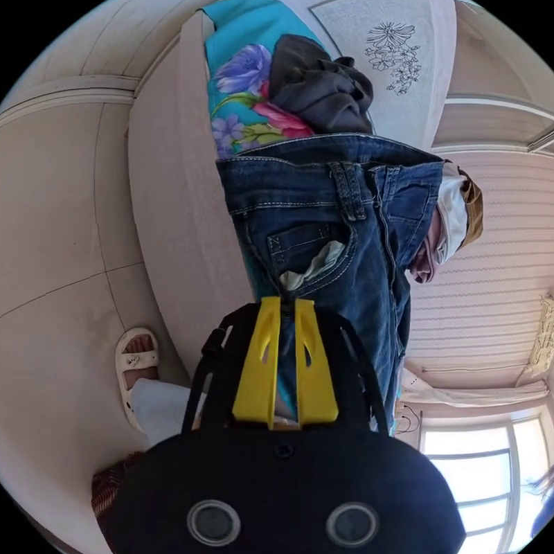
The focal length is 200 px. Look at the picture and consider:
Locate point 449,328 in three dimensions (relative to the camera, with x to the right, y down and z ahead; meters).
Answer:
(2.223, 0.615, 1.838)

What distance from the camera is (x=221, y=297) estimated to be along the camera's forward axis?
10.40 inches

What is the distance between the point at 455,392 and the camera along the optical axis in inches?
65.42

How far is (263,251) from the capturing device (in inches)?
8.21

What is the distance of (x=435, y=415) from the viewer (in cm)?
165.3

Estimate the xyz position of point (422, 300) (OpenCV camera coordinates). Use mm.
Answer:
(1816, 256, 2019)

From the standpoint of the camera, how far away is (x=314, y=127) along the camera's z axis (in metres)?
0.22

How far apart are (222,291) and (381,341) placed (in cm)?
24.7

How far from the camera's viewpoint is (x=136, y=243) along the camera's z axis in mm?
582

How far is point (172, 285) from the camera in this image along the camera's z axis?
401mm

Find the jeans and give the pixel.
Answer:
[334, 234]

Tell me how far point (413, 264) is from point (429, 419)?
2784mm

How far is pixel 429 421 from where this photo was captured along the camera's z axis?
1662 mm

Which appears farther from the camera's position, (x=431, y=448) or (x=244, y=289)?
(x=431, y=448)

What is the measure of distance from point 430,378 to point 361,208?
3.17m

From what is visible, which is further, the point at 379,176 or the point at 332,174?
the point at 379,176

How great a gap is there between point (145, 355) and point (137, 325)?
4.17 inches

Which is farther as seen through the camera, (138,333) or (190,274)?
(138,333)
